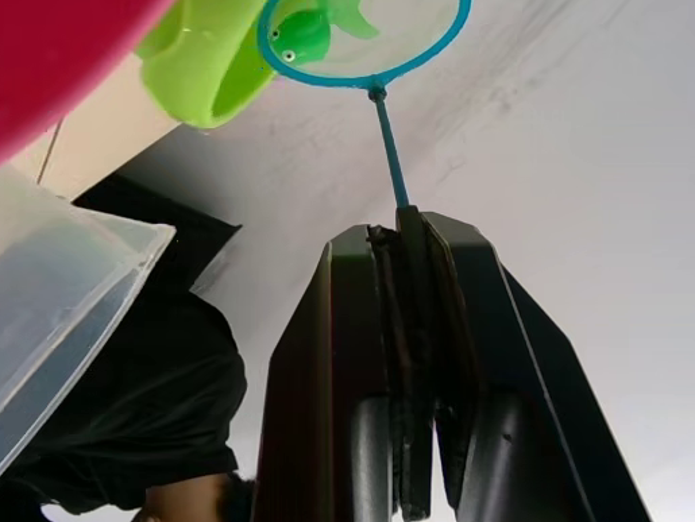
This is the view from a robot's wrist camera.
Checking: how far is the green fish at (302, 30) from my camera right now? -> 15.9 centimeters.
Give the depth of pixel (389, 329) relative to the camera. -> 6.9 centimeters.
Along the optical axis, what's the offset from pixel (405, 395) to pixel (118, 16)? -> 2.4 centimeters.
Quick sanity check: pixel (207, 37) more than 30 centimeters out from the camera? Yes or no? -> No.
